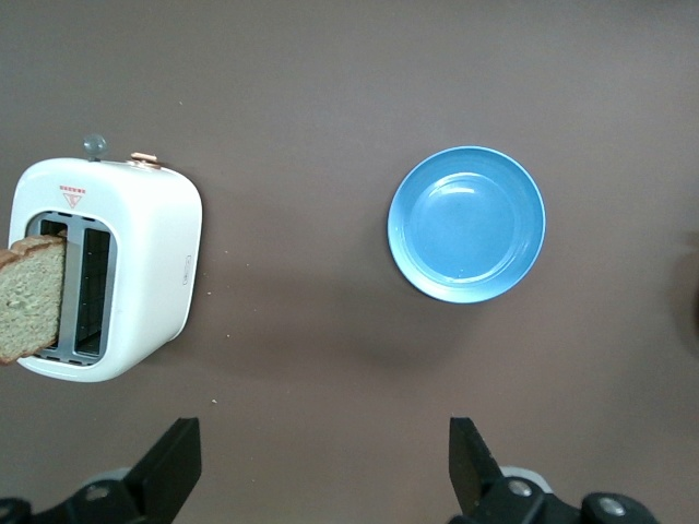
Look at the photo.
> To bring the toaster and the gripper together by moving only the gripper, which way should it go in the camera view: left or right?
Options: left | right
left
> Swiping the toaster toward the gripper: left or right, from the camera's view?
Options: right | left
right
